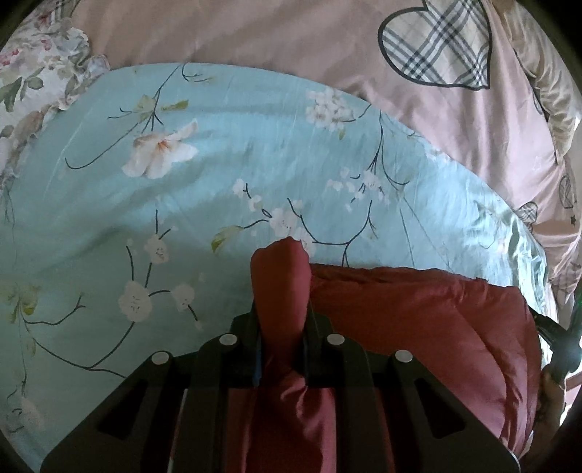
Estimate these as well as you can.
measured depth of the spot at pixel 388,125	9.4 in
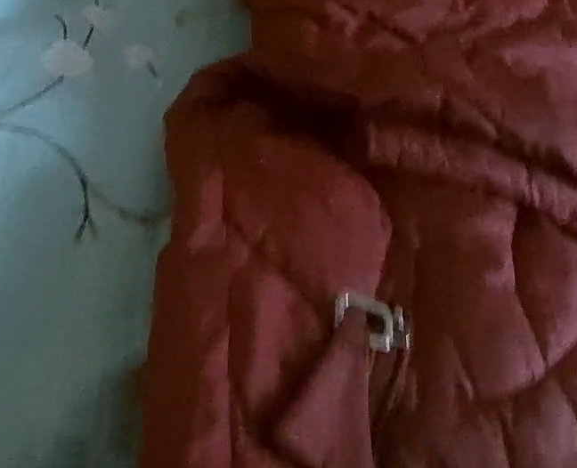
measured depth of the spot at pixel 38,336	6.7 in
